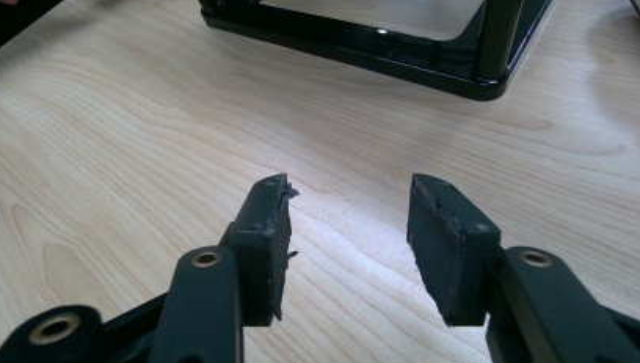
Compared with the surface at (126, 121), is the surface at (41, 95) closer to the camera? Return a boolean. false
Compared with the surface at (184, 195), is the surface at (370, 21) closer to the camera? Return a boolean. false
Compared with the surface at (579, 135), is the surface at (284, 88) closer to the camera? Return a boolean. false
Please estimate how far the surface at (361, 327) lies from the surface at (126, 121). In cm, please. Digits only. 24.2
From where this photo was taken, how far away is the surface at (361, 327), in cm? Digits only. 15.5
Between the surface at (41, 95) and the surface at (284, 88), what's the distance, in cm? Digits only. 25.8
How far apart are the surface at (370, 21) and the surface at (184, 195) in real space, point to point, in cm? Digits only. 19.0
